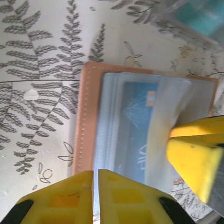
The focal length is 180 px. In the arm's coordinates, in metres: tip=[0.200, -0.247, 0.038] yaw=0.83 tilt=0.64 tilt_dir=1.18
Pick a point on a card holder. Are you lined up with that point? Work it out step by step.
Card holder: pixel (84, 116)
Spot straight below the gripper: (73, 159)
Error right in the image ≈ 0.008 m
Error up in the image ≈ 0.027 m
Image right, in the arm's axes = (cos(yaw), sin(yaw)) = (cos(0.83), sin(0.83)) = (0.675, 0.738)
Image up, in the arm's axes = (-sin(yaw), cos(yaw)) = (-0.738, 0.675)
Move = error right × image right + error up × image up = 0.008 × (0.675, 0.738) + 0.027 × (-0.738, 0.675) = (-0.015, 0.024) m
New position = tip + move = (0.200, -0.247) + (-0.015, 0.024) = (0.185, -0.223) m
Distance to move = √((-0.015)² + 0.024²) = 0.028 m
Lined up (within 0.02 m)? 0.028 ≥ 0.02, so no
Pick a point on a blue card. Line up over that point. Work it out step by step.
Blue card: pixel (140, 126)
Spot straight below the gripper: (73, 159)
Error right in the image ≈ 0.054 m
Error up in the image ≈ 0.012 m
Image right, in the arm's axes = (cos(yaw), sin(yaw)) = (cos(0.83), sin(0.83)) = (0.675, 0.738)
Image up, in the arm's axes = (-sin(yaw), cos(yaw)) = (-0.738, 0.675)
Move = error right × image right + error up × image up = 0.054 × (0.675, 0.738) + 0.012 × (-0.738, 0.675) = (0.028, 0.048) m
New position = tip + move = (0.200, -0.247) + (0.028, 0.048) = (0.228, -0.199) m
Distance to move = √(0.028² + 0.048²) = 0.056 m
Lined up before moving (within 0.02 m)? 0.056 ≥ 0.02, so no
